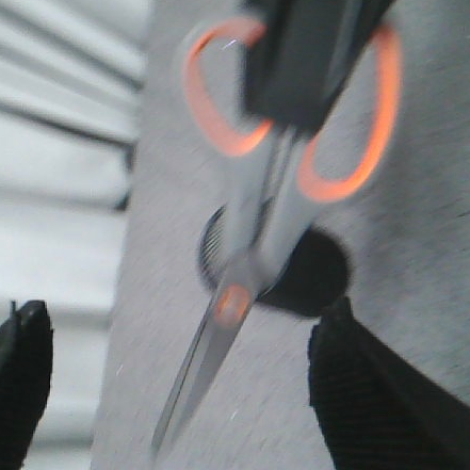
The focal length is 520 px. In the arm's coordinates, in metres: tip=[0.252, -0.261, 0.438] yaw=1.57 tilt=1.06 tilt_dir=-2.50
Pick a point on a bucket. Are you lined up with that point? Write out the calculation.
Bucket: at (307, 274)
Where the gripper would land if lowered vertically: right of the picture
Offset right in the picture ≈ -0.135 m
Offset up in the picture ≈ 0.096 m
Picture right, in the arm's axes = (cos(yaw), sin(yaw)) = (cos(1.57), sin(1.57)) = (0.001, 1.000)
Picture up, in the arm's axes = (-sin(yaw), cos(yaw)) = (-1.000, 0.001)
Move = offset right × picture right + offset up × picture up = -0.135 × (0.001, 1.000) + 0.096 × (-1.000, 0.001) = (-0.096, -0.135) m
New position = tip + move = (0.252, -0.261) + (-0.096, -0.135) = (0.156, -0.396) m
Distance to move = √((-0.096)² + (-0.135)²) = 0.166 m
Lined up (within 0.02 m)? 0.166 ≥ 0.02, so no
